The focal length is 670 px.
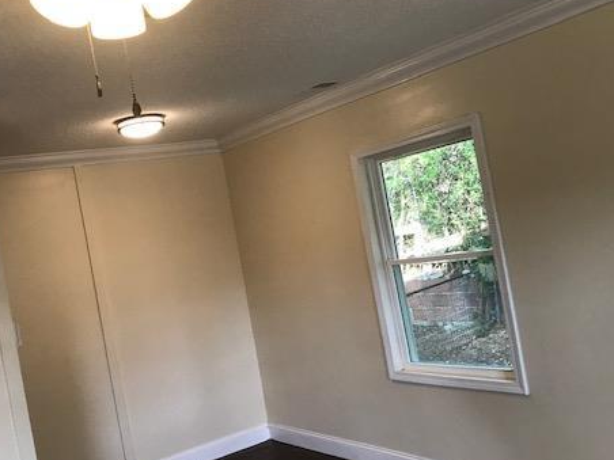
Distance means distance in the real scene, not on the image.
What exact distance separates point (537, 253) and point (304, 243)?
170 centimetres

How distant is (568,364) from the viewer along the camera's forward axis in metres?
3.13

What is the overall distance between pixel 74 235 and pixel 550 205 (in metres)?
2.99

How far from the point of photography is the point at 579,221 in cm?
302

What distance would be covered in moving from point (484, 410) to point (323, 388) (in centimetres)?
130

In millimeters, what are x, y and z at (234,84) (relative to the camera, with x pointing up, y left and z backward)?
(754, 379, -3470)

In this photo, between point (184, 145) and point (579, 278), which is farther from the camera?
point (184, 145)

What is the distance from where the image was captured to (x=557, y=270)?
312 centimetres

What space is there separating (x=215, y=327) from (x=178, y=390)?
53cm

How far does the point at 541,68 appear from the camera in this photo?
10.1 feet

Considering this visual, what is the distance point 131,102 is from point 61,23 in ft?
7.08

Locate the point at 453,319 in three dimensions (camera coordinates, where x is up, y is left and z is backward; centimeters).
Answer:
(-50, -81, -378)

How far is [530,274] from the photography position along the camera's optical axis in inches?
127

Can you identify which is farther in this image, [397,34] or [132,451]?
[132,451]

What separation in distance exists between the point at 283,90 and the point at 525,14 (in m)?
1.34

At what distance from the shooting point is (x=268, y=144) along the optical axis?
4.65m

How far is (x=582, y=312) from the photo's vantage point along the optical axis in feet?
10.0

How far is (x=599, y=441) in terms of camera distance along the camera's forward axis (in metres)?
3.05

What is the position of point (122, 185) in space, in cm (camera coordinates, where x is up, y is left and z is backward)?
(32, 130, -467)

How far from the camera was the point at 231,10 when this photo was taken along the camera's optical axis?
239 cm

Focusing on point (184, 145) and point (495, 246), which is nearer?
point (495, 246)
